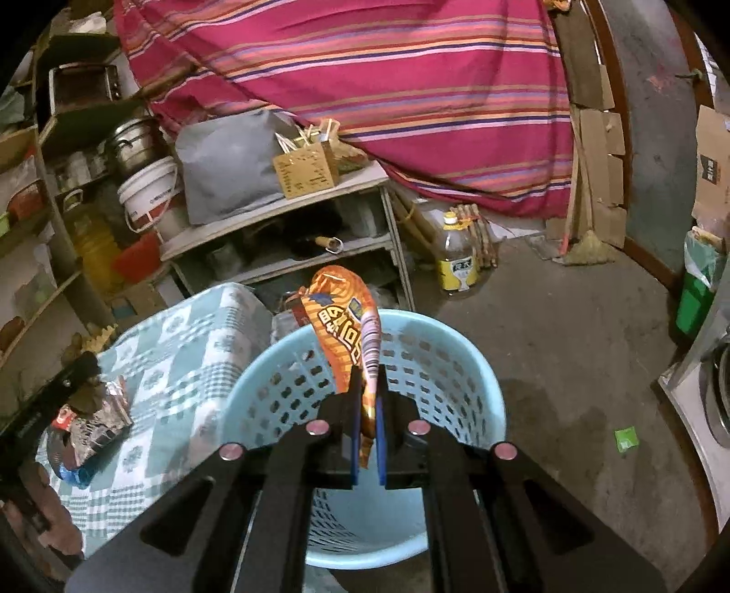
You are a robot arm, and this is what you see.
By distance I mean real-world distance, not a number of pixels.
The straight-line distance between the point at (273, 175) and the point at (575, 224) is 134.2 centimeters.
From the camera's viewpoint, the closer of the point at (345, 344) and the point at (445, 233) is the point at (345, 344).
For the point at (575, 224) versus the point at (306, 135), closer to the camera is the point at (306, 135).
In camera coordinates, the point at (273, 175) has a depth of 74.8 centimeters.
